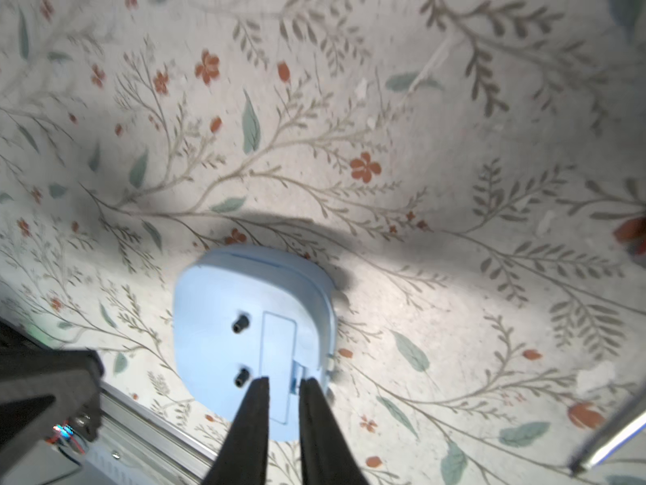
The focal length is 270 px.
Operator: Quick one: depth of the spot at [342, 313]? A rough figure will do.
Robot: Approximately 16 cm
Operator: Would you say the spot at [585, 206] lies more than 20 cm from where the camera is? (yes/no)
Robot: No
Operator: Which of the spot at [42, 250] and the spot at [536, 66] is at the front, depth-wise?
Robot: The spot at [536, 66]
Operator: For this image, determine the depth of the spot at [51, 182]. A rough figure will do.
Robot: Approximately 21 cm
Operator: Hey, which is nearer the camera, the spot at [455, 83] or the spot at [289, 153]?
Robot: The spot at [455, 83]
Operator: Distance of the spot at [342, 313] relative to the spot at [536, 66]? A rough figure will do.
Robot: Approximately 13 cm
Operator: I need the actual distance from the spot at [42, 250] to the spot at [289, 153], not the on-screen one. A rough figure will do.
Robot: Approximately 28 cm
